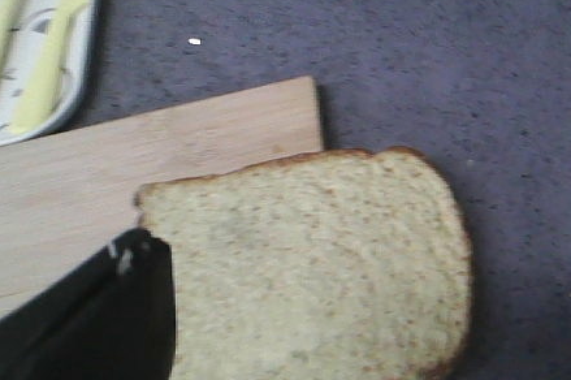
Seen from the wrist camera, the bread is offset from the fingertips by two centimetres left.
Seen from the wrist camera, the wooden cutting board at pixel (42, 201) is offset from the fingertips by seventeen centimetres left.
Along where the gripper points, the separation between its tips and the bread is thirteen centimetres.
